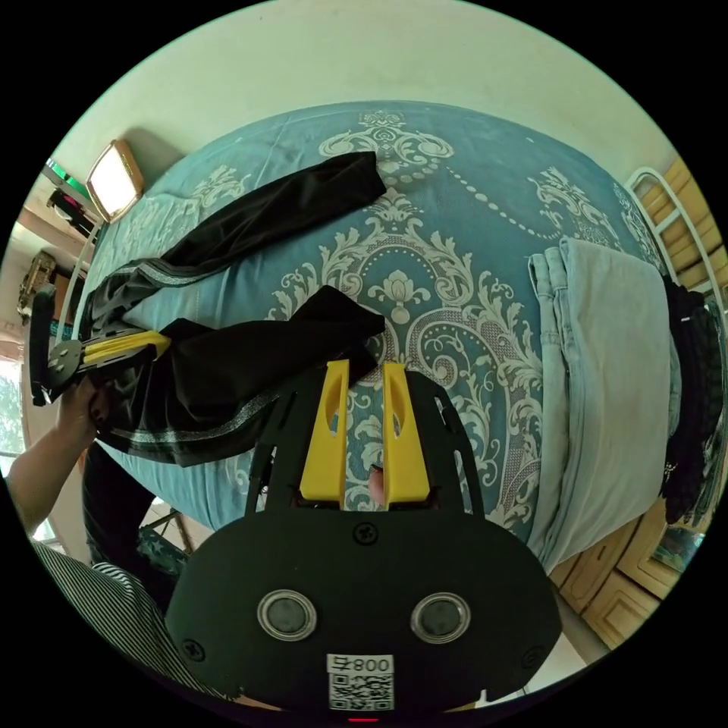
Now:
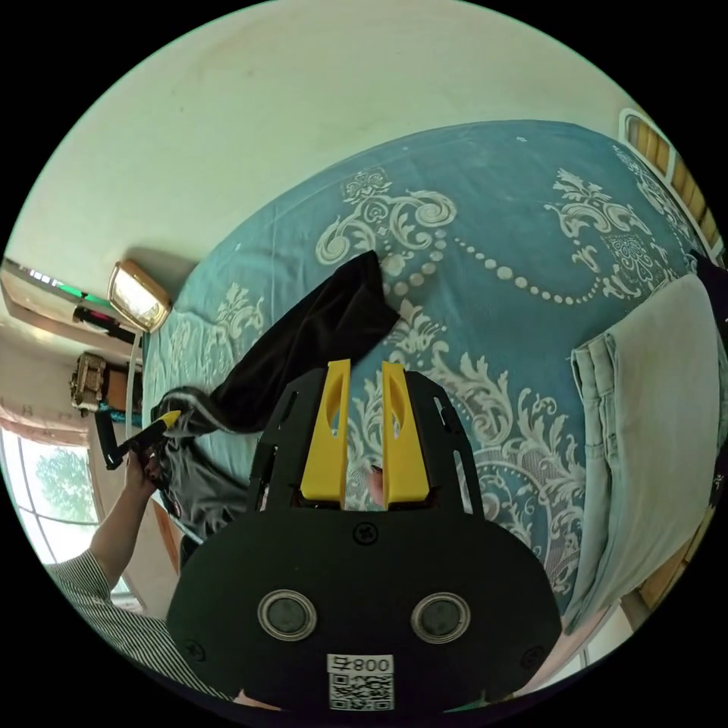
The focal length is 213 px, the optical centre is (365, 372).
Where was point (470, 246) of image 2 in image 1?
[457, 174]
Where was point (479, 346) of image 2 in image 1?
[450, 230]
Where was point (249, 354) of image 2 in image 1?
[219, 211]
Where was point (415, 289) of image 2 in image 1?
[403, 184]
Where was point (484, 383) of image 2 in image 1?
[450, 255]
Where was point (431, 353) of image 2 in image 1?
[406, 224]
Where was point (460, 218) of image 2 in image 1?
[455, 157]
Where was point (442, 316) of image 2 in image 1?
[422, 204]
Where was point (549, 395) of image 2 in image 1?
[507, 283]
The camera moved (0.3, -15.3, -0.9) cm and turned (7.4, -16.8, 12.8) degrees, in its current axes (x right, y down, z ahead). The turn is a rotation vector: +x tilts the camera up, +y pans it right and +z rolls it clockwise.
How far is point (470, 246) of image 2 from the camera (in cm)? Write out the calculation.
Same point in image 1: (457, 174)
Lens distortion: too large to triangulate
Depth by eye ≈ 24.8 cm
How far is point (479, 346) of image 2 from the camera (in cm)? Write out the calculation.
Same point in image 1: (450, 230)
Lens distortion: too large to triangulate
Depth by eye ≈ 22.7 cm
